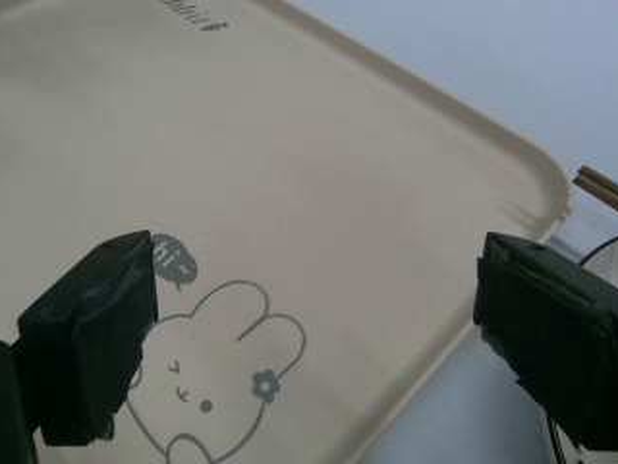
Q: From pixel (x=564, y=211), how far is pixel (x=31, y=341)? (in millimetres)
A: 226 millimeters
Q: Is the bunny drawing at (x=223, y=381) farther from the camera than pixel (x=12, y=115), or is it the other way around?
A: Pixel (x=12, y=115)
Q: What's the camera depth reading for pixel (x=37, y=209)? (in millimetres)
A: 203 millimeters
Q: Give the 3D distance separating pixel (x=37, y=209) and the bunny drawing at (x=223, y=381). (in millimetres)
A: 131 millimeters
